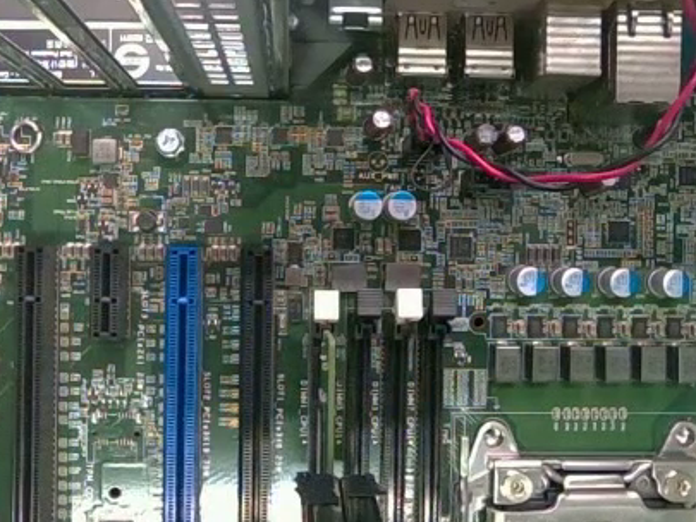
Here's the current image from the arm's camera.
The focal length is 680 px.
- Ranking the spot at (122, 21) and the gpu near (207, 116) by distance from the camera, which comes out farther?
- I don't see the gpu anywhere in the frame.
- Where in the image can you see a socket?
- (600, 514)
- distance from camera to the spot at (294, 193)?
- 19.3 centimetres or so.
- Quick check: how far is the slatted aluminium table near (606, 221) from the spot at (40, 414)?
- I'd need a view that shows the slatted aluminium table, and this one doesn't.
